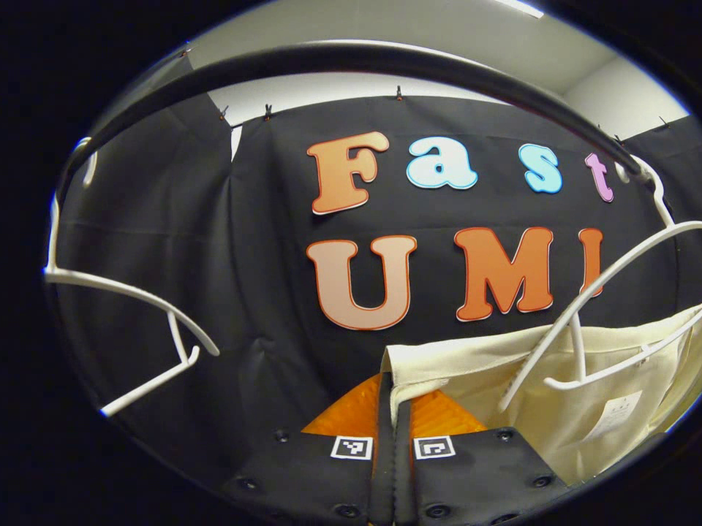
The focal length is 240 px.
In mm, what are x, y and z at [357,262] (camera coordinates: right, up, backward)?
(20, 1, -673)

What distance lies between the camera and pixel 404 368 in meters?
0.110

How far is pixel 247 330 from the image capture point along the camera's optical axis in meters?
0.674

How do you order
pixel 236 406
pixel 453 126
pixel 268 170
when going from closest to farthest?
pixel 236 406
pixel 453 126
pixel 268 170

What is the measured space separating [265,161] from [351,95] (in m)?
0.493

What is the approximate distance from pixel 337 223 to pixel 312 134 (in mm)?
441

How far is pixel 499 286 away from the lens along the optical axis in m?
0.572

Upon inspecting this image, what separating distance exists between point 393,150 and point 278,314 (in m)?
0.721

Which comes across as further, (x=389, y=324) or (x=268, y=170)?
(x=268, y=170)

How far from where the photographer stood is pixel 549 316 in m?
0.523

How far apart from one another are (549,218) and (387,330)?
26.62 inches

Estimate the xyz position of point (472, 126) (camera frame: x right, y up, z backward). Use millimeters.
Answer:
(412, 579, -632)

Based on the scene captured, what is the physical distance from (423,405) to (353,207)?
653 mm

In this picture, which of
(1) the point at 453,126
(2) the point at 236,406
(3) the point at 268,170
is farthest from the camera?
(3) the point at 268,170

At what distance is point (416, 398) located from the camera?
97 millimetres

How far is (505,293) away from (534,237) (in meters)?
0.227

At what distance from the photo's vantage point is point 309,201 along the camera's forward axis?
71.7 cm

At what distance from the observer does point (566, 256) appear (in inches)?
20.57

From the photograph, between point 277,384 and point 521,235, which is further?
point 277,384

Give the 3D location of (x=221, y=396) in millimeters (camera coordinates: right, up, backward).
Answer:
(-396, -417, -484)

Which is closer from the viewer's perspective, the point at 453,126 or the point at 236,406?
the point at 236,406

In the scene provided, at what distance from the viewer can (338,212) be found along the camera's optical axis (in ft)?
2.278

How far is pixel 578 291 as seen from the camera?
500mm
